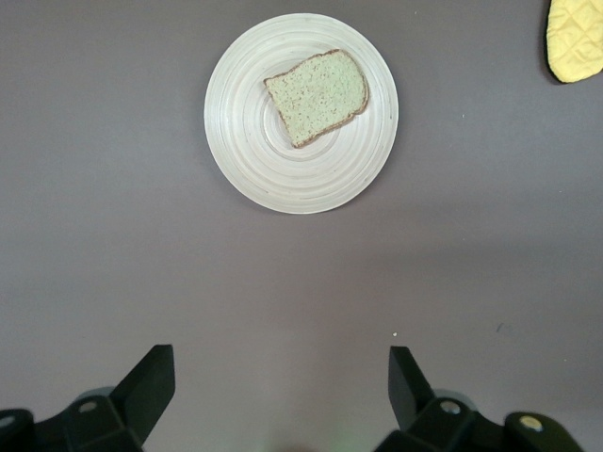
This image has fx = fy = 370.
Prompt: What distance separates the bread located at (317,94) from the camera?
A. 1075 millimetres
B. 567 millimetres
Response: B.

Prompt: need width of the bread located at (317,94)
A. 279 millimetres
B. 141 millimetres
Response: B.

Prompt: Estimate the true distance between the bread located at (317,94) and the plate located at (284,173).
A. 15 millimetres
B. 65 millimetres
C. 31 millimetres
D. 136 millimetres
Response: D.

